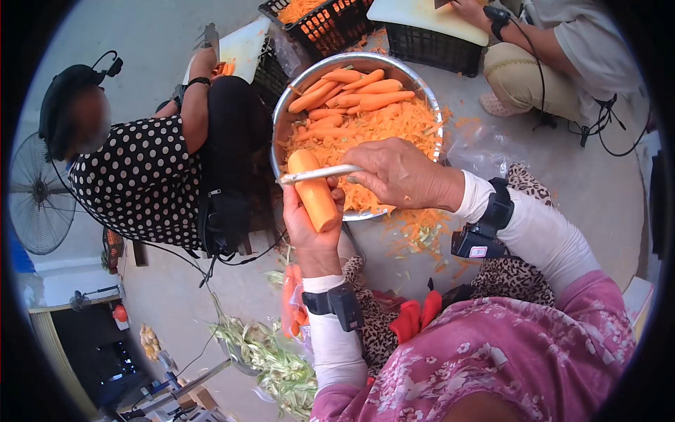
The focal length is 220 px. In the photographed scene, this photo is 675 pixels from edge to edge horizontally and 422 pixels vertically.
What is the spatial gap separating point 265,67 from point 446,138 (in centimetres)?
75.0

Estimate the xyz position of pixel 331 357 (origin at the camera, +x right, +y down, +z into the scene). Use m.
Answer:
(-0.011, 0.234, 0.271)

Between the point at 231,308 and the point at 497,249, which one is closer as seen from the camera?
the point at 497,249

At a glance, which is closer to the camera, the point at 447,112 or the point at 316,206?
the point at 316,206

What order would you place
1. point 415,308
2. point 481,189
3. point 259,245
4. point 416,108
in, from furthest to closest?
1. point 259,245
2. point 416,108
3. point 415,308
4. point 481,189

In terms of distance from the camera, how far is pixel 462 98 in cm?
63.0

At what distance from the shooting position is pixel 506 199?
7.34 inches

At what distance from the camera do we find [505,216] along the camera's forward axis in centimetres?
18.5

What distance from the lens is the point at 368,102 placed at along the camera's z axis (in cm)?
63.0

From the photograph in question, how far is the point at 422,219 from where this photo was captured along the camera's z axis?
67.2cm

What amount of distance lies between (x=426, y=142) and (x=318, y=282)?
463 millimetres

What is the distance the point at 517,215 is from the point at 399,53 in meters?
0.754

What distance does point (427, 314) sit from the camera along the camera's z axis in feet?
1.381

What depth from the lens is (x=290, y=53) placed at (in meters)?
0.673

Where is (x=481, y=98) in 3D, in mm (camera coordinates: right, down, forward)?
(516, -389, 583)

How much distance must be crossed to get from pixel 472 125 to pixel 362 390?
0.776 meters

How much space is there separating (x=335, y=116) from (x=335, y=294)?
0.634m

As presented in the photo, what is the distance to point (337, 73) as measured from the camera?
64.3 cm

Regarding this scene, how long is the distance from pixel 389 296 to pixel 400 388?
55.6 centimetres

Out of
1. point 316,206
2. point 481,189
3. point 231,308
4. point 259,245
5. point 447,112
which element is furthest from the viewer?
point 231,308

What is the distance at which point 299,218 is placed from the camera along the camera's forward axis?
0.288 m

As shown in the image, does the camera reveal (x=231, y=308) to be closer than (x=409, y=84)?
No

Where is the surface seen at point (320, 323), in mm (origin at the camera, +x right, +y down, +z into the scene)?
(-27, 175, 285)
